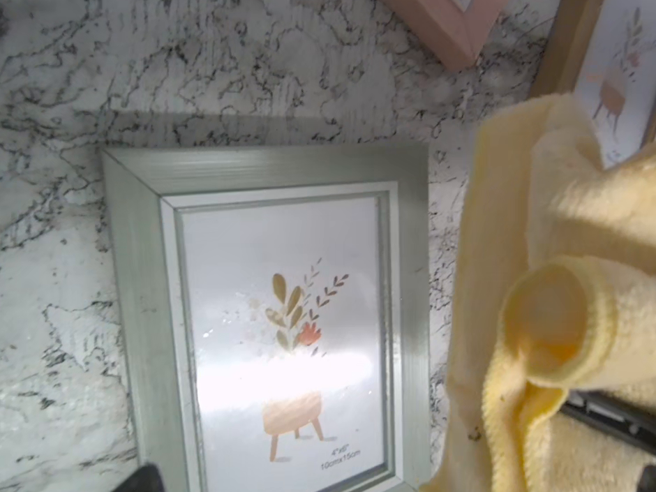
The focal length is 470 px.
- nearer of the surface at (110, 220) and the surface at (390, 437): The surface at (110, 220)
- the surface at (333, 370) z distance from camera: 25 cm
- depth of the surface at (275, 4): 21 cm
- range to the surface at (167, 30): 19 cm
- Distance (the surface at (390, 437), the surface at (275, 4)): 23 cm
